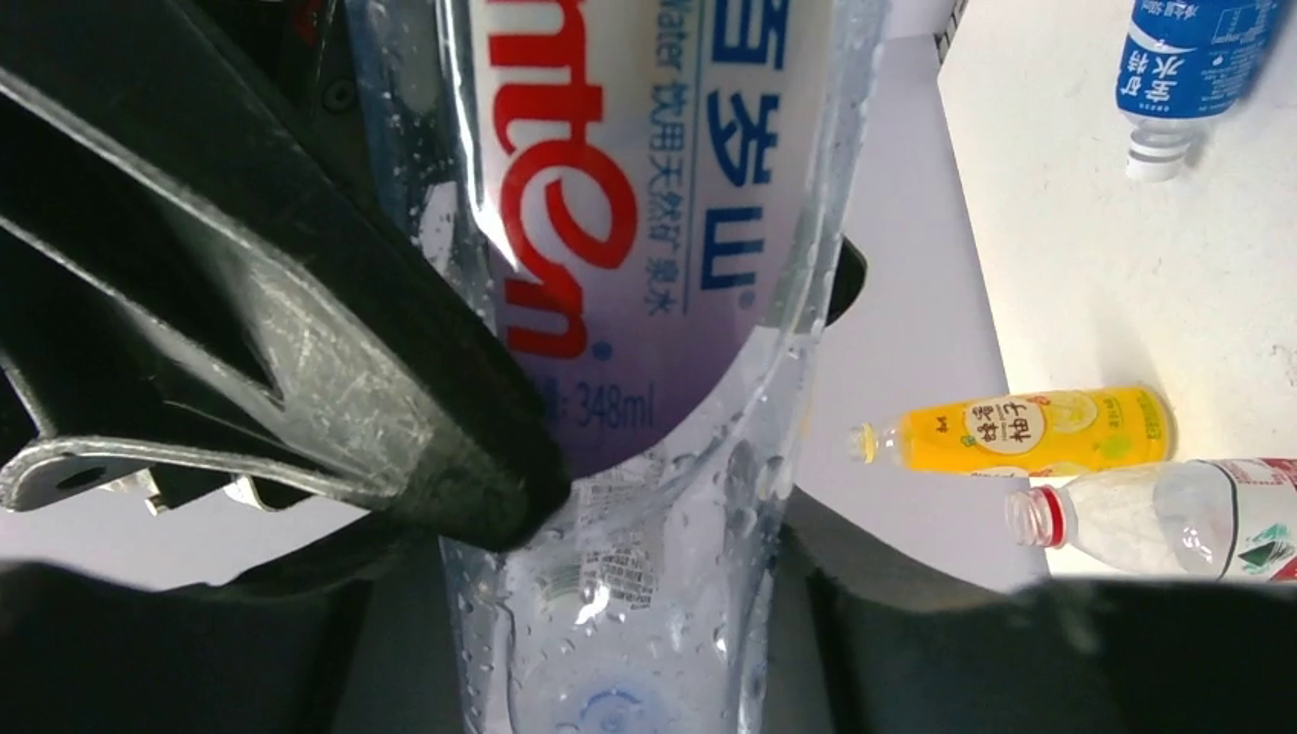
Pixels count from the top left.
Operator: how wide is the labelled bottle at pixel (x=1069, y=431), more than 0.043 m?
Robot: yes
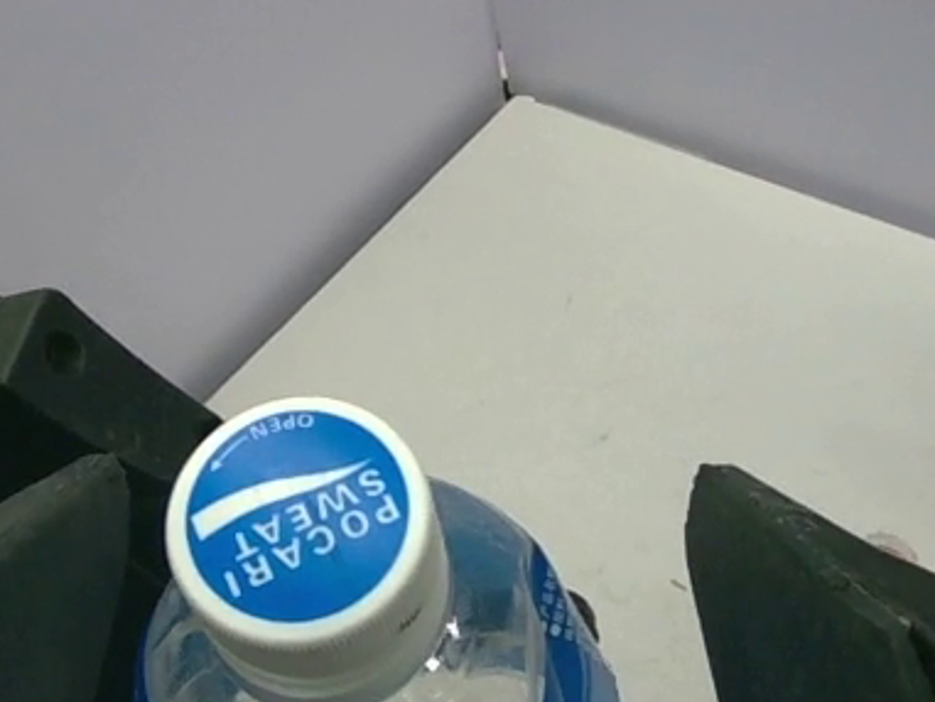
Operator: how wide is the white cap, more than 0.01 m?
Robot: yes
